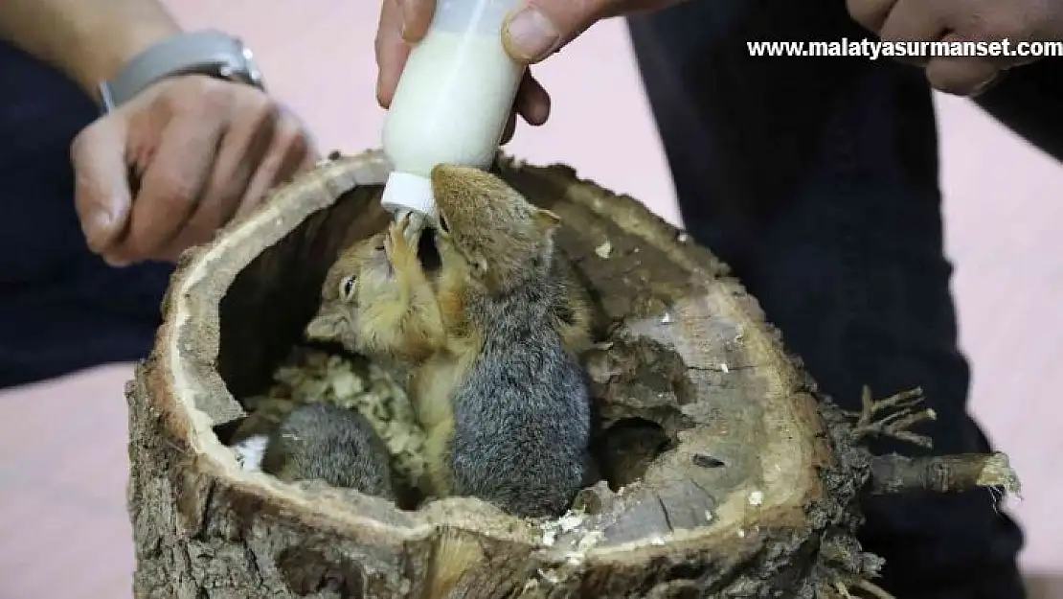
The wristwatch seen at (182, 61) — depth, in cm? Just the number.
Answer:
66.1
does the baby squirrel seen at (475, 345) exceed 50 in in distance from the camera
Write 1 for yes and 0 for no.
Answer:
0
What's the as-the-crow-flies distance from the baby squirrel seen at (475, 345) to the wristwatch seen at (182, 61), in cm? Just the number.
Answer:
19.8
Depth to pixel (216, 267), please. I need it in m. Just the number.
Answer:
0.542
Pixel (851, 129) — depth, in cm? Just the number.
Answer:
68.2
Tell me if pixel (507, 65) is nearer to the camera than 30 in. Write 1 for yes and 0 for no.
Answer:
1
